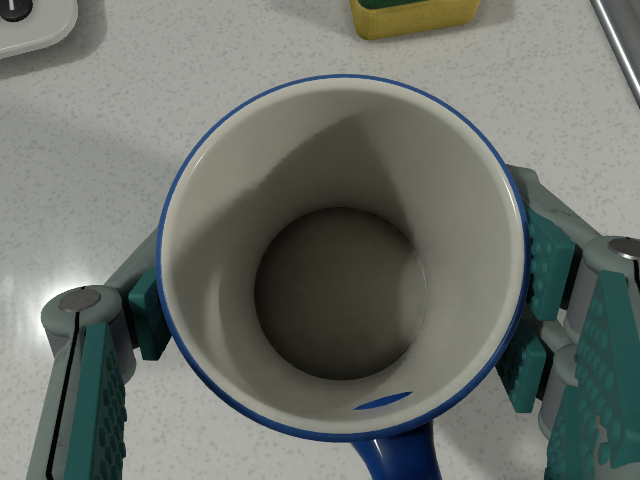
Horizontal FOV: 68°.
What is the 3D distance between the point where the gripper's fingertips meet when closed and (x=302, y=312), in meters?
0.060

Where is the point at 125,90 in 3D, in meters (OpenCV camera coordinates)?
(-0.104, -0.080, 0.252)

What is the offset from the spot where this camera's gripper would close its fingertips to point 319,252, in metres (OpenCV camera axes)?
(-0.006, 0.000, 0.059)

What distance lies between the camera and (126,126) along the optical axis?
0.247 m

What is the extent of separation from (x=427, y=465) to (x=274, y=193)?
0.303 feet

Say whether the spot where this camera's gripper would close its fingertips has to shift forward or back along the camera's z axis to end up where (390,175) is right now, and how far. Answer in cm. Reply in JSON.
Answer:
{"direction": "forward", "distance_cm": 1.9}

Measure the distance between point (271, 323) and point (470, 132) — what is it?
4.38 inches

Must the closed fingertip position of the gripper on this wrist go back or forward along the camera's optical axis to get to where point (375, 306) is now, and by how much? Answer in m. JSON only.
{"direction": "forward", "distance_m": 0.054}

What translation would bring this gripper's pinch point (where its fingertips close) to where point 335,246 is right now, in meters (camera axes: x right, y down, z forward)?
(0.001, -0.002, 0.060)

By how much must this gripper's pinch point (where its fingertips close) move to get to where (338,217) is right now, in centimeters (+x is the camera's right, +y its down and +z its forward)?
(0.2, -1.4, 6.2)

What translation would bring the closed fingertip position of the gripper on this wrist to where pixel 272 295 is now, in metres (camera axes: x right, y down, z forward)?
(-0.024, 0.017, 0.056)

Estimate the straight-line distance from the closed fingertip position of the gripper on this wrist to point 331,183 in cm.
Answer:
4.4

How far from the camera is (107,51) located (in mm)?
258

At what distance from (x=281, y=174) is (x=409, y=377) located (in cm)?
7.0

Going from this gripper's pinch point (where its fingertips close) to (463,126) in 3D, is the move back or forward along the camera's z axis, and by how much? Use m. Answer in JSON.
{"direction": "back", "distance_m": 0.026}

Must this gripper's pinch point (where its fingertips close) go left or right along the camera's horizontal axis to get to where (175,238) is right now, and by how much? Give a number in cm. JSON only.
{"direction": "left", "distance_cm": 3.7}

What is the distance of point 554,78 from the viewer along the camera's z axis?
0.243 m

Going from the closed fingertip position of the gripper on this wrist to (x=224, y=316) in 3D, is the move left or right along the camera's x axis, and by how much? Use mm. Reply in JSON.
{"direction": "left", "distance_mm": 32}

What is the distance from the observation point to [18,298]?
0.229 meters

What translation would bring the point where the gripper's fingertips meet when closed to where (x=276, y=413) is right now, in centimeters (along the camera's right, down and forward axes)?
(-1.4, 2.9, -3.8)
